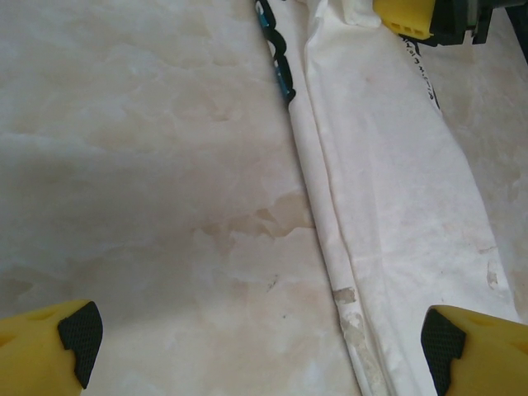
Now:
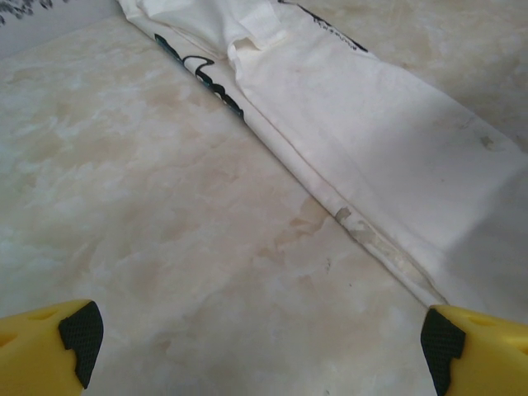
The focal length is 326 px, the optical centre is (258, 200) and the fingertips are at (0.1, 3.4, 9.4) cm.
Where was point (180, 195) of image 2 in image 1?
[145, 96]
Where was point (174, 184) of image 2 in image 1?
[145, 77]
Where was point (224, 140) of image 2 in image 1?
[235, 64]
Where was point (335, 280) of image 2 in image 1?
[271, 304]
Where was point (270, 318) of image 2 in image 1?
[179, 314]
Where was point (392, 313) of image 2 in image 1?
[309, 366]
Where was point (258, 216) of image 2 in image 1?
[226, 182]
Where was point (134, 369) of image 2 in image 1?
out of view
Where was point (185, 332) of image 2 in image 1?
[59, 282]
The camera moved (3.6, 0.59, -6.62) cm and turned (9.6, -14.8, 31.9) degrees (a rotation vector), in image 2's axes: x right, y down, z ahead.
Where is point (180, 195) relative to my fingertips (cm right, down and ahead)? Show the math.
Match in image 1: (145, 96)
Lens distortion: small
Without the rotation = (145, 96) rotated by (-9.6, 14.8, -31.9) degrees = (211, 202)
Shift in x = 211 - 180 = 31 px
Pixels from centre = 211 - 258 = -47 px
Depth = (focal length * move right - pixels from centre * move ahead) / shift = (326 * 3.6 - (-47) * (-6.62)) / 31 = (1173.6 - 311.14) / 31 = 862.46 / 31 = 27.8 cm
Right of the camera = (x - centre x) * depth / focal length = (180 - 258) * 27.8 / 326 = -6.7 cm
Down from the camera = (y - centre y) * depth / focal length = (195 - 200) * 27.8 / 326 = -0.4 cm
From the fingertips = (right, down, depth) - fingertips = (-6.7, -0.4, 27.8) - (0.1, 3.4, 9.4) = (-6.8, -3.8, 18.4) cm
Between the fingers? no
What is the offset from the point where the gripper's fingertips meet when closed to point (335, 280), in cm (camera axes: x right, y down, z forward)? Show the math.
Match in image 1: (271, 304)
Lens distortion: small
Without the rotation = (271, 304) rotated by (-9.6, 14.8, -31.9) degrees = (436, 324)
Shift in x = 436 - 335 = 101 px
Pixels from centre = 436 - 258 = 178 px
Depth = (focal length * move right - pixels from centre * move ahead) / shift = (326 * 3.6 - 178 * (-6.62)) / 101 = (1173.6 - (-1178.36)) / 101 = 2351.96 / 101 = 23.3 cm
Right of the camera = (x - centre x) * depth / focal length = (335 - 258) * 23.3 / 326 = 5.5 cm
Down from the camera = (y - centre y) * depth / focal length = (280 - 200) * 23.3 / 326 = 5.7 cm
From the fingertips = (right, down, depth) - fingertips = (5.5, 5.7, 23.3) - (0.1, 3.4, 9.4) = (5.4, 2.3, 13.9) cm
Between the fingers? no
